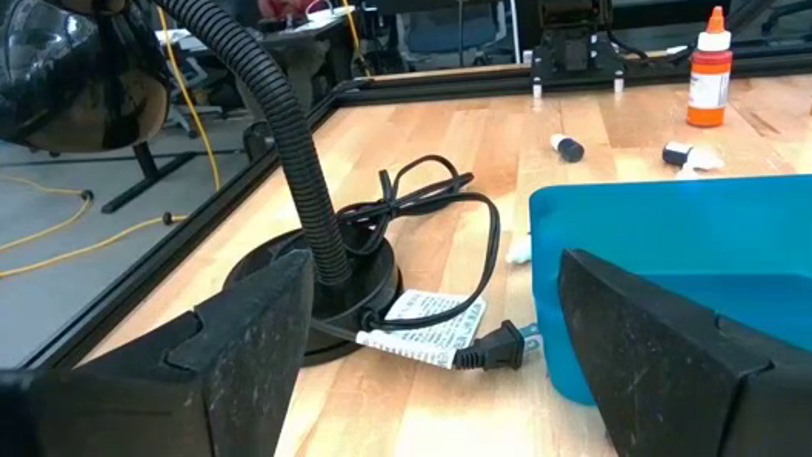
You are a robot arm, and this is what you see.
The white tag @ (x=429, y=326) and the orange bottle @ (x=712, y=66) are four hundred eighteen millimetres apart.
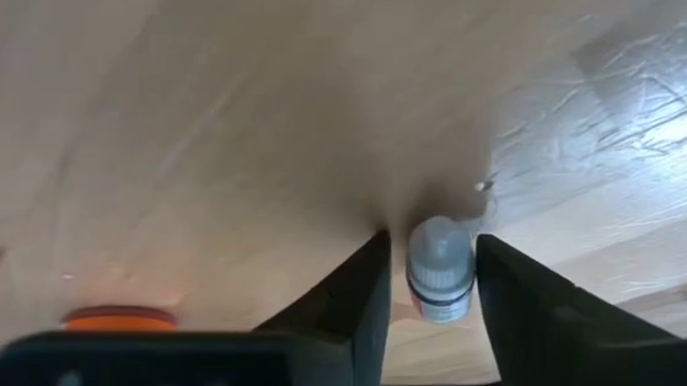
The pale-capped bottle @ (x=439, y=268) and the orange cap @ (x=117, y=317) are one hundred six millimetres apart.
